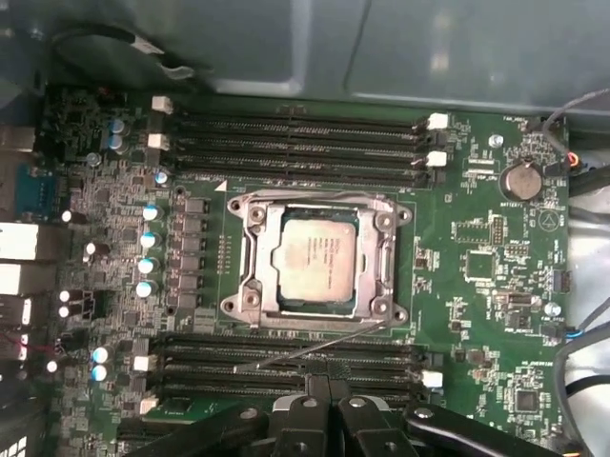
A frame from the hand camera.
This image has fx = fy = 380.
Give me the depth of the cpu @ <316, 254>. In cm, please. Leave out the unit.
20.6
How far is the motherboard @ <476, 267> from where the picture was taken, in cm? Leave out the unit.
21.6
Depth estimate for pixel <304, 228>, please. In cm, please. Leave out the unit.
20.7
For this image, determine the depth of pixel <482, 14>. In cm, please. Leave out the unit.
14.0
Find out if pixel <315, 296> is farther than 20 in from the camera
no
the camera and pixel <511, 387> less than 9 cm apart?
no
